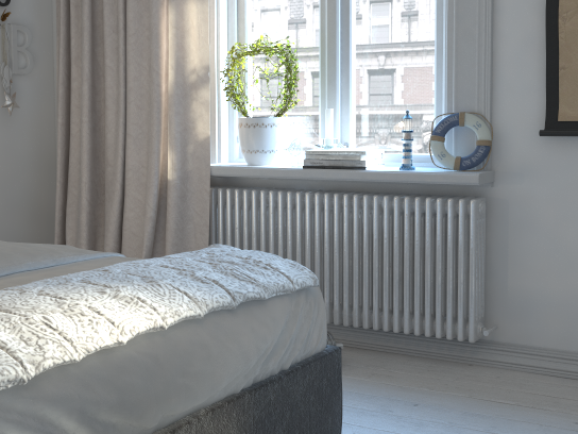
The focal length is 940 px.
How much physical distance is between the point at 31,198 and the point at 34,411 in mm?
3135

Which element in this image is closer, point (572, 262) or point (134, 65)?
point (572, 262)

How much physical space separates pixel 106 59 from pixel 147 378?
8.57 feet

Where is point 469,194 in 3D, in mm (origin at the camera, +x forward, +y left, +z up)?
(3755, -697, 90)

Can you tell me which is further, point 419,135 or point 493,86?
point 419,135

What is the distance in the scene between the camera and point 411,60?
12.9ft

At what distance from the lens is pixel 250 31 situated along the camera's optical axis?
4.29 meters

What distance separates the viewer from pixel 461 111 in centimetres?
371

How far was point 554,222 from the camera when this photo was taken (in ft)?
11.9

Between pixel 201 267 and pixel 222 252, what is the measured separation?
0.29m

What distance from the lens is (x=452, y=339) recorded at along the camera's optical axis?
3.83 meters

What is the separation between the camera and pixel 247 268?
247cm

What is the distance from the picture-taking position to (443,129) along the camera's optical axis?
3.69 m

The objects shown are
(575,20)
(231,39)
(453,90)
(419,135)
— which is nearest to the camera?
(575,20)

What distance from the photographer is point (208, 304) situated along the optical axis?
85.1 inches

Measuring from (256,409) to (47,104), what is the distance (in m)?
2.83

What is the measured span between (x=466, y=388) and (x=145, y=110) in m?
1.83

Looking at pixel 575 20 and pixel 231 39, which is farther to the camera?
pixel 231 39

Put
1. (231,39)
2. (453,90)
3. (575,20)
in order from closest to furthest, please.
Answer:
(575,20)
(453,90)
(231,39)

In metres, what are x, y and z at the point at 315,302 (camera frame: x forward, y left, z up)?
(2.62, -0.07, -0.24)

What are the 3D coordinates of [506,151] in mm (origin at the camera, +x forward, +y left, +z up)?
(3669, -820, 250)

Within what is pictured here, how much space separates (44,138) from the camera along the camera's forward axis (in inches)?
185

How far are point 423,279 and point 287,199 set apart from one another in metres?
0.65
